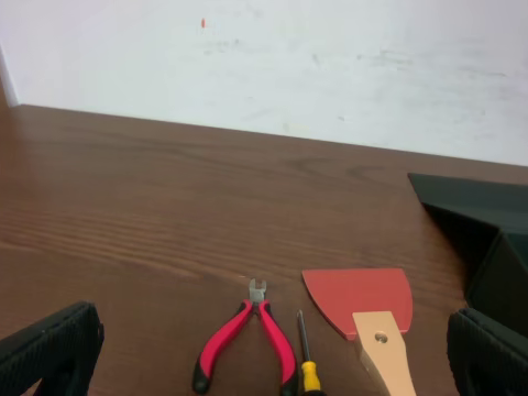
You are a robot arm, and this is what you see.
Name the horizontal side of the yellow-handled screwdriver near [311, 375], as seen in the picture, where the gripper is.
left
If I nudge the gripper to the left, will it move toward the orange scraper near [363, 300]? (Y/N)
N
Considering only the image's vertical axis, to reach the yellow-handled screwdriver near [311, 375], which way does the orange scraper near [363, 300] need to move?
down
